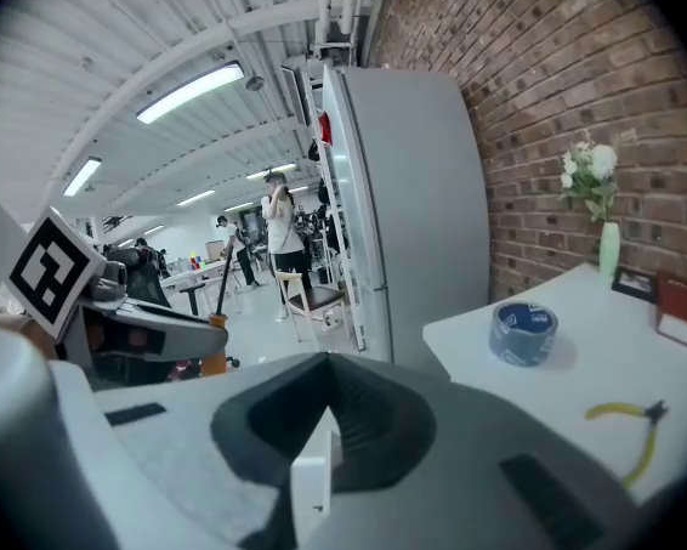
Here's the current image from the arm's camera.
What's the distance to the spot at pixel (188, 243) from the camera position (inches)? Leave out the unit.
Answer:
125.3
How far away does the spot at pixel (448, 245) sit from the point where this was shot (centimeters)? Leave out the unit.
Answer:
64.2
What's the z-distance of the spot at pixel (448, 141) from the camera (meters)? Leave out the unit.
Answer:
0.540
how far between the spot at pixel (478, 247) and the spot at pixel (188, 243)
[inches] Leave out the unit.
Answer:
183.7
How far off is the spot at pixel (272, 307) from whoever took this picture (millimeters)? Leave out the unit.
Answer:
2399
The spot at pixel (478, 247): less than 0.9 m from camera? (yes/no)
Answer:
yes
